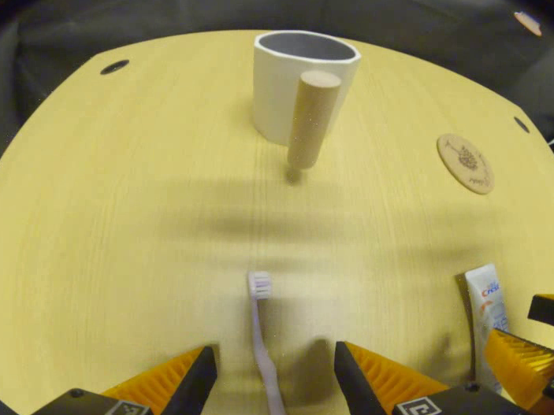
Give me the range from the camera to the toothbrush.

12.6 cm.

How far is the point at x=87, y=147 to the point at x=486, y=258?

44.6 cm.

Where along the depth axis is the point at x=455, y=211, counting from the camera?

20.8 cm.

